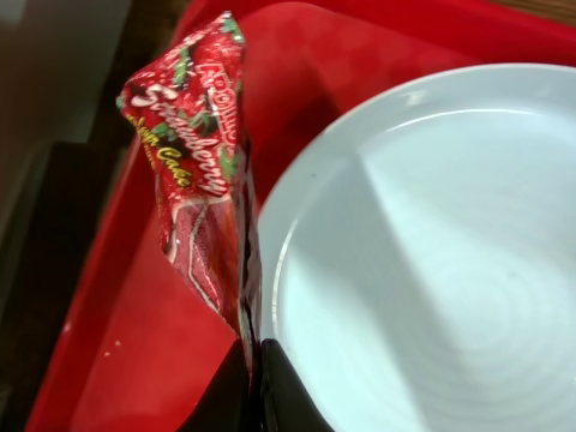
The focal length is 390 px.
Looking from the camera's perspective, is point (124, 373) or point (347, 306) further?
point (124, 373)

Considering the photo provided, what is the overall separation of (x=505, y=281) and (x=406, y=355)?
4.9cm

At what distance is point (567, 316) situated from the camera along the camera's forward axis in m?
0.15

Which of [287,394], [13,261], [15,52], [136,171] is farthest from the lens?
[13,261]

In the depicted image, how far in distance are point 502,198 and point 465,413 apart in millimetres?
87

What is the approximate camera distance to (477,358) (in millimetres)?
160

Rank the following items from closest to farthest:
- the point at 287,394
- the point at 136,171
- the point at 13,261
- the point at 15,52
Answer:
1. the point at 287,394
2. the point at 15,52
3. the point at 136,171
4. the point at 13,261

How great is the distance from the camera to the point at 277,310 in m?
0.17

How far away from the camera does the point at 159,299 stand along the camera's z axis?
18.7 cm

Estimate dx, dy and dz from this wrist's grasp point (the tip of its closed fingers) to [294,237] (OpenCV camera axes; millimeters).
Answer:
(11, -26, 70)

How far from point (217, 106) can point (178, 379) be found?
0.514 ft

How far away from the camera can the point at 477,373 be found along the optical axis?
0.16m

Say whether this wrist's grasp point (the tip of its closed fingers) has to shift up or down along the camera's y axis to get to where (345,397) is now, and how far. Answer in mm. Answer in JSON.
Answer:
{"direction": "down", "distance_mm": 44}

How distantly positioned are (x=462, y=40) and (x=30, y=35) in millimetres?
169

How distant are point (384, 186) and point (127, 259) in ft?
0.41

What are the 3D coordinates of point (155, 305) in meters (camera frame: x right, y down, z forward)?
(-0.065, 0.044, 0.187)

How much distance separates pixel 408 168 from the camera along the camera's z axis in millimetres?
156

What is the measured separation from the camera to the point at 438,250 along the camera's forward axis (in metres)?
0.16

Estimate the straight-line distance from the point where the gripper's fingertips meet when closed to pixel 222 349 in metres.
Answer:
0.10

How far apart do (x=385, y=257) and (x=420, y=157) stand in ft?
0.14

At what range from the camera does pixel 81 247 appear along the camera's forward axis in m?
0.19

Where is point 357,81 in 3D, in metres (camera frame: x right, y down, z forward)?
(0.029, -0.058, 0.169)

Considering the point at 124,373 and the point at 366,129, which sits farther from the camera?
the point at 124,373

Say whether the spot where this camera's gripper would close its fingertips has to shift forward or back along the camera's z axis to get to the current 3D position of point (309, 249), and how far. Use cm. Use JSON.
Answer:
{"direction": "forward", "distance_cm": 7.3}

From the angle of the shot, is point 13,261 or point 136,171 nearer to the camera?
point 136,171

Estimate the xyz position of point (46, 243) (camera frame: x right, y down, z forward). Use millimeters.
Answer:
(-129, 14, 197)

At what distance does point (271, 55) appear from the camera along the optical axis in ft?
0.57
